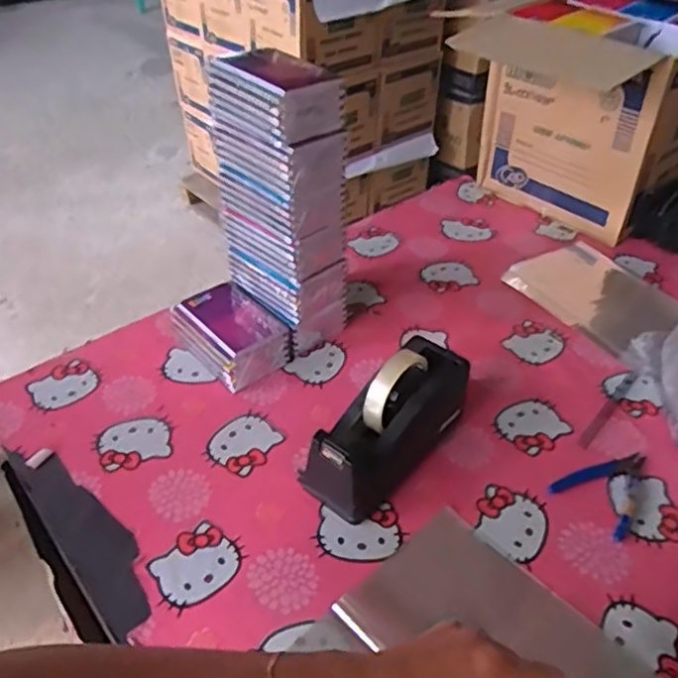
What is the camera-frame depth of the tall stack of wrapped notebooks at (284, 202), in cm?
79.7
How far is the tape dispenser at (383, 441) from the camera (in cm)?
69.1
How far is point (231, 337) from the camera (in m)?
0.810
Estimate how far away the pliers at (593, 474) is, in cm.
69.7
